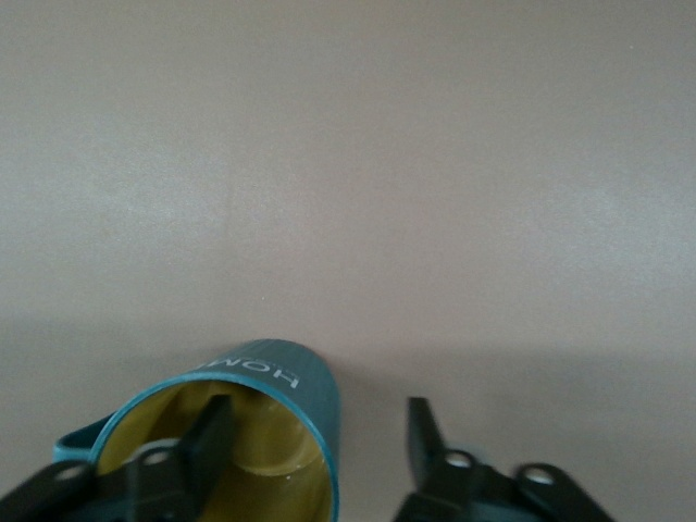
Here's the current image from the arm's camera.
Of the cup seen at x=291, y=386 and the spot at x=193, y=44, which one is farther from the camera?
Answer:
spot at x=193, y=44
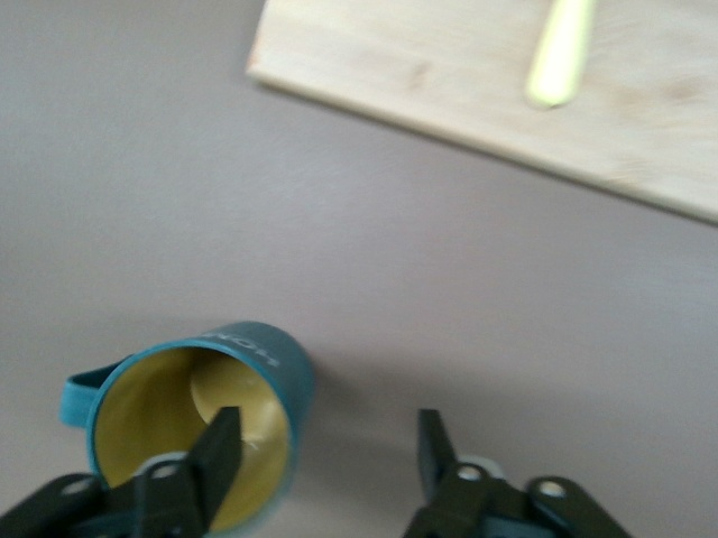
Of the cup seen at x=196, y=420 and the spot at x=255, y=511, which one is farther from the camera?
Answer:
cup seen at x=196, y=420
